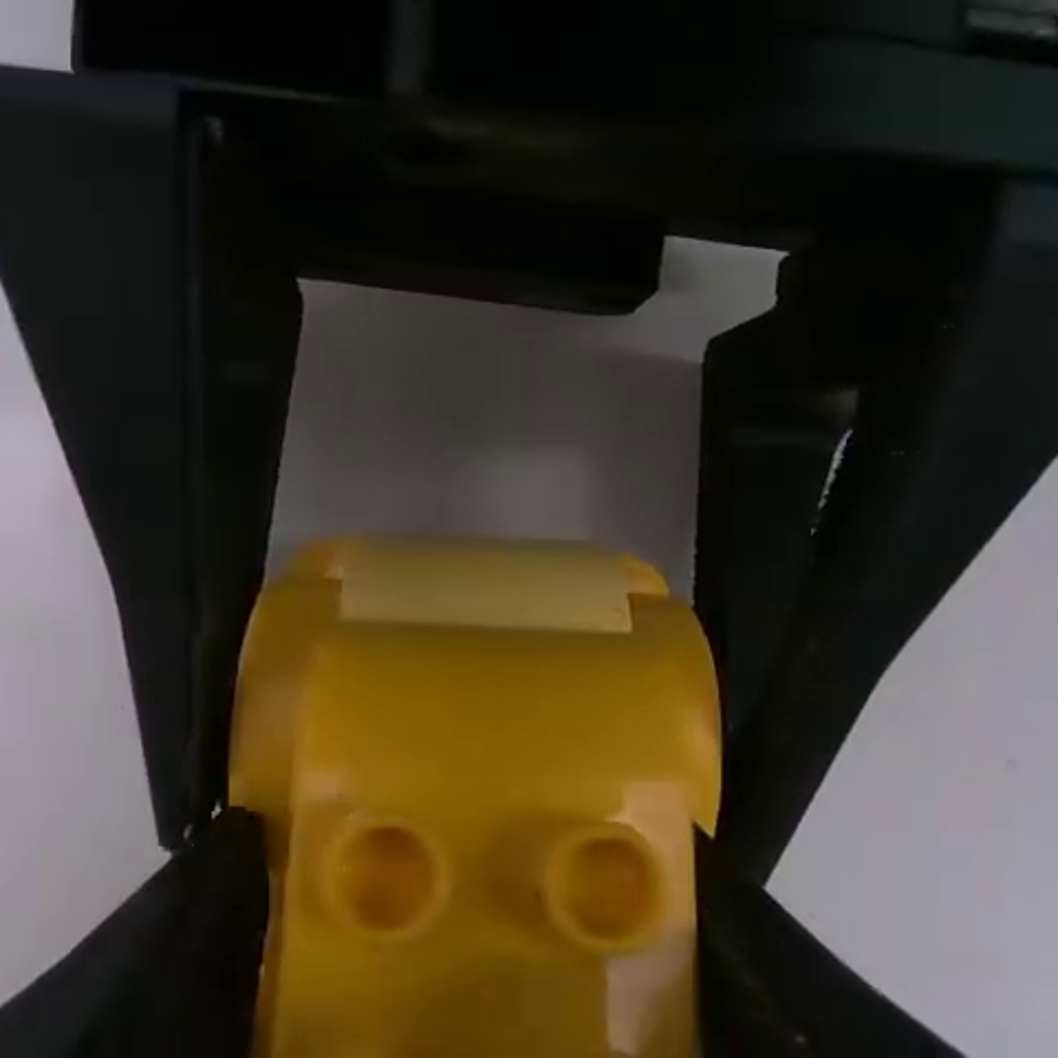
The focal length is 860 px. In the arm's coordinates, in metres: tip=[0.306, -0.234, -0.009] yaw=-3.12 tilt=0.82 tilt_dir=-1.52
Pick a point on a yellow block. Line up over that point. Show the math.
Yellow block: at (492, 748)
Where the gripper would land: (446, 849)
Gap right in the image ≈ 0.005 m
Gap up in the image ≈ 0.008 m
Image right, in the arm's axes = (cos(yaw), sin(yaw)) = (cos(-3.12), sin(-3.12)) = (-1.000, -0.022)
Image up, in the arm's axes = (-sin(yaw), cos(yaw)) = (0.022, -1.000)
Move = gap right * image right + gap up * image up = 0.005 * (-1.000, -0.022) + 0.008 * (0.022, -1.000) = (-0.005, -0.008) m
Goal = tip + move = (0.306, -0.234) + (-0.005, -0.008) = (0.301, -0.242) m
Distance to move = sqrt((-0.005)^2 + (-0.008)^2) = 0.009 m
Lined up before the move (within 0.02 m)? 0.009 < 0.02, so yes
